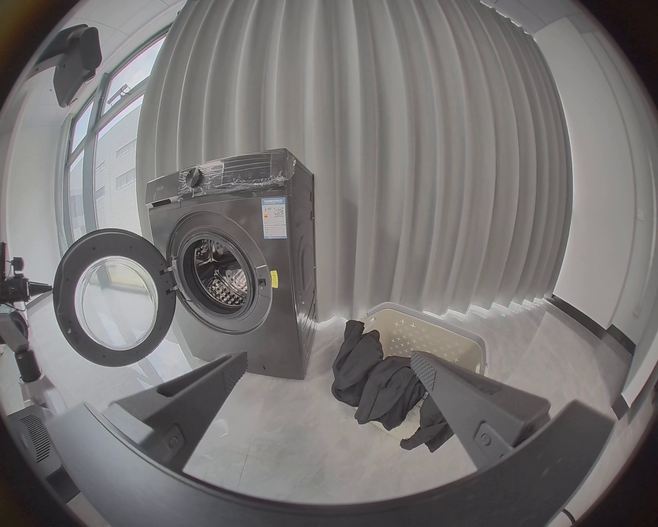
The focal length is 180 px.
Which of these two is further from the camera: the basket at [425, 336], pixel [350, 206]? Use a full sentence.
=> Comparing how far the basket at [425, 336] and pixel [350, 206] are from the camera, the farther is pixel [350, 206].
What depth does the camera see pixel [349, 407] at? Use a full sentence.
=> The z-distance from the camera to pixel [349, 407] is 0.555 meters.
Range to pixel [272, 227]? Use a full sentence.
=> The z-distance from the camera to pixel [272, 227] is 0.465 meters.
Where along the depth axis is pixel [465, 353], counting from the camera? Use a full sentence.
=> The photo places pixel [465, 353] at a depth of 0.437 meters.
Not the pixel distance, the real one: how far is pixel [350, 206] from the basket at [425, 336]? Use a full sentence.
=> Taking depth into account, pixel [350, 206] and the basket at [425, 336] are 0.660 meters apart.
